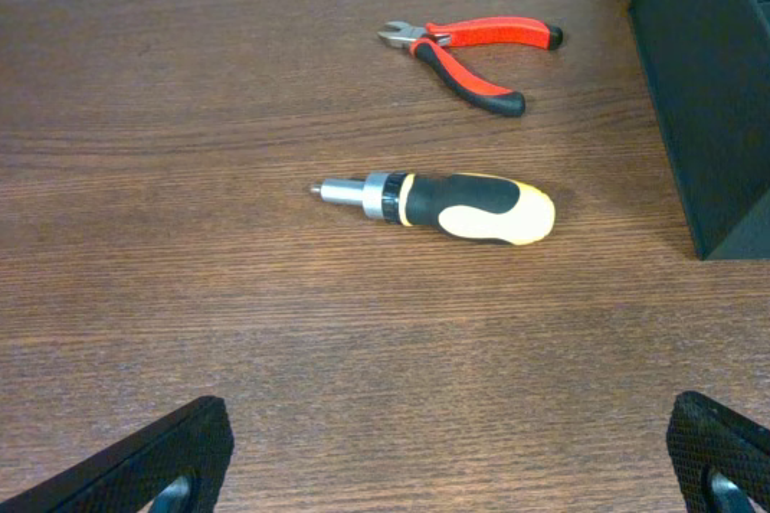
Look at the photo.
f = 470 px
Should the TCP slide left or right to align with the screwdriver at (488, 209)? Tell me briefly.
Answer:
Hmm, right.
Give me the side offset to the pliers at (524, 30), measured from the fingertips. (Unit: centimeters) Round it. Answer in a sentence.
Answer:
It comes to 4 centimetres to the right.
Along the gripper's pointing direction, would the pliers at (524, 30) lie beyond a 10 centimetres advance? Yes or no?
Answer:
yes
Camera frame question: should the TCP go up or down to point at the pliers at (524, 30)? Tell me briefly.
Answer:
Up.
